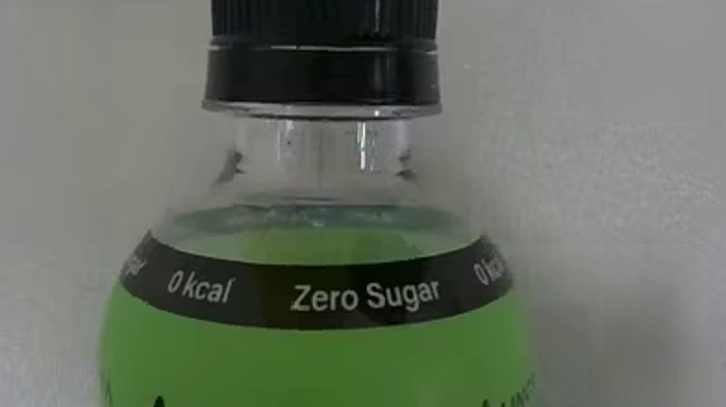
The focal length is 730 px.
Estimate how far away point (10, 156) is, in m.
0.138
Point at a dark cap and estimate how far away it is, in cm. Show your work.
Position in the image: (276, 12)
Edge pixels: (213, 12), (435, 16)
Apparent span = sqrt((435 - 213)^2 + (16 - 12)^2) = 222 px
True span ≈ 2.8 cm
Depth = focal length * true span / apparent span = 730 * 2.8 / 222 = 9.2 cm
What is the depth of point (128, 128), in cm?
13.5
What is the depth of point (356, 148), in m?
0.092
